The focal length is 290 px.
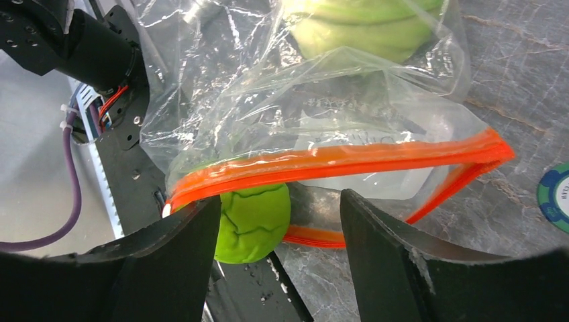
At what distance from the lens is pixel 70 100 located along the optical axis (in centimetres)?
36.6

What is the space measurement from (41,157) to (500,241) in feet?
1.536

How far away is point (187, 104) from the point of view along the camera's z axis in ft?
0.857

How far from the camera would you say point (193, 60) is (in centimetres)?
26.7

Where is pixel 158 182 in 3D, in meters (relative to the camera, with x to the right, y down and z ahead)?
(-0.114, 0.018, 0.263)

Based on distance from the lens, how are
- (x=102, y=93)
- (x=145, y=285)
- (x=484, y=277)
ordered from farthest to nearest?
1. (x=102, y=93)
2. (x=145, y=285)
3. (x=484, y=277)

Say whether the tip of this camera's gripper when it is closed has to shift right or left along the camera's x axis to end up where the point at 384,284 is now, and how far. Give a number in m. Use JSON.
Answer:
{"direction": "right", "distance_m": 0.032}

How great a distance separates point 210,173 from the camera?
0.399 feet

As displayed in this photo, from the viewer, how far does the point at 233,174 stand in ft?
0.383

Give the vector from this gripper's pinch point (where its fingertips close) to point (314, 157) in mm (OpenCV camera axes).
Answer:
(14, -18, -38)

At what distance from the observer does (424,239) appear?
84mm

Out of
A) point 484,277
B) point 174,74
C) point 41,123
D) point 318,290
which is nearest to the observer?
point 484,277

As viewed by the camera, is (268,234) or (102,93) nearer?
(268,234)

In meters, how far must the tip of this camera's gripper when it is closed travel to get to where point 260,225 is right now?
0.028

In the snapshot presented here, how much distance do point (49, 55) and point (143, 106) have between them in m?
0.081

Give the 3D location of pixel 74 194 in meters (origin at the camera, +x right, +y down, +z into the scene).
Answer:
(-0.211, 0.033, 0.290)

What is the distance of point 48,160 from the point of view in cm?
35.0

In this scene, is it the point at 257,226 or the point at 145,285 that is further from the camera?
the point at 257,226

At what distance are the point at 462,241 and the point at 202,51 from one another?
250mm

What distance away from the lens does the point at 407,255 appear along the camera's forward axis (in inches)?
2.79

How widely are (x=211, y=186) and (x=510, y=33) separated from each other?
0.200m

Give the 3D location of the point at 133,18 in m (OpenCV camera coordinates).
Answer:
(-0.179, -0.171, 0.343)

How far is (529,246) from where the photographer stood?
14.9 centimetres

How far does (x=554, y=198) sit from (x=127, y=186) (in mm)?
318

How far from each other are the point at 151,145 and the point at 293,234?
165mm

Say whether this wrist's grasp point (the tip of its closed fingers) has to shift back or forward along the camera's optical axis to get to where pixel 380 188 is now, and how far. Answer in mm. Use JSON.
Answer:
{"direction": "forward", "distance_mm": 29}

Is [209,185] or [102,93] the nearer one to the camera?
[209,185]
